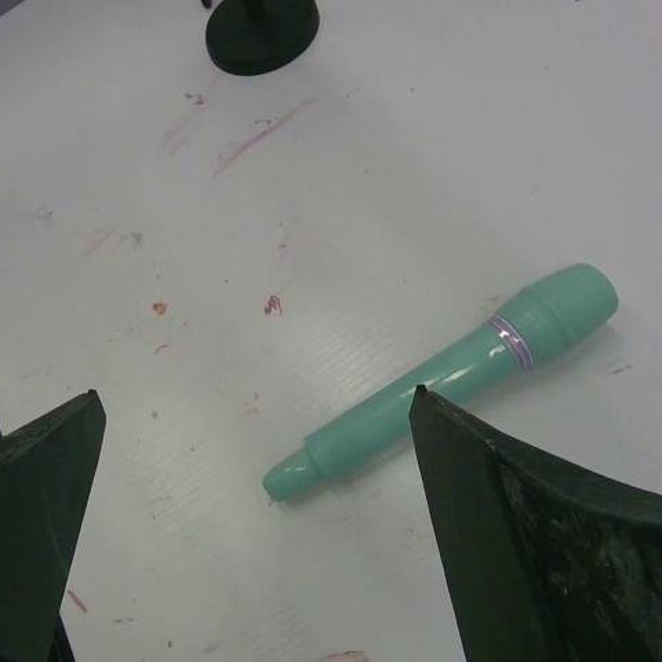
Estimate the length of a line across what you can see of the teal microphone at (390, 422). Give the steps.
True span ≈ 23.4 cm
Endpoints: (274, 500), (606, 279)
Span in the image = √((606 - 274)² + (500 - 279)²) = 399 px
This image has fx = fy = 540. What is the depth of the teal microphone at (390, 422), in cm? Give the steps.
Distance = focal length × true span / span in the image = 540 × 23.4 / 399 = 31.7 cm
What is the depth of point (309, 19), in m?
0.488
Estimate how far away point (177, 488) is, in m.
0.369
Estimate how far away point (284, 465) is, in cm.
33.2
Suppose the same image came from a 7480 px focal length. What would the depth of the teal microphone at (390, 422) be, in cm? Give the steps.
Distance = focal length × true span / span in the image = 7480 × 23.4 / 399 = 438.7 cm
